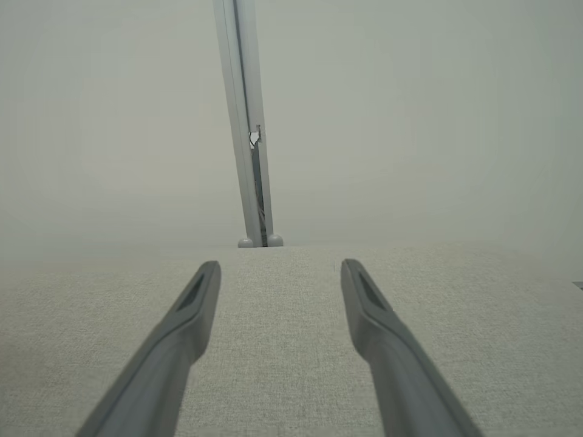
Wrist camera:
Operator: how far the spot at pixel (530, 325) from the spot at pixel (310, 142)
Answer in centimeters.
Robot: ~50cm
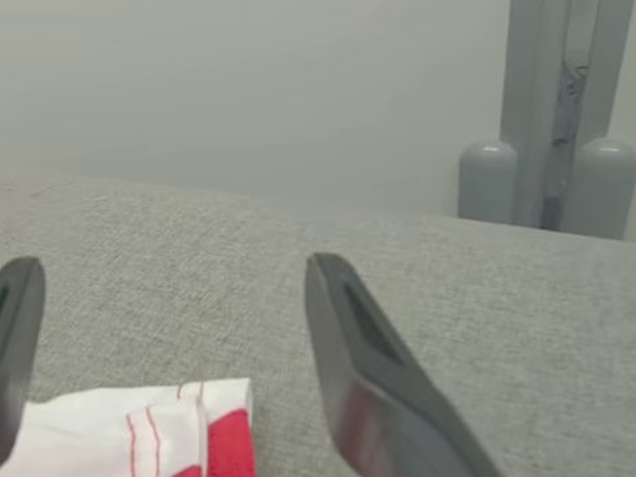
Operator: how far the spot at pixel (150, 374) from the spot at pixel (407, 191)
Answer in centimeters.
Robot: ~40cm
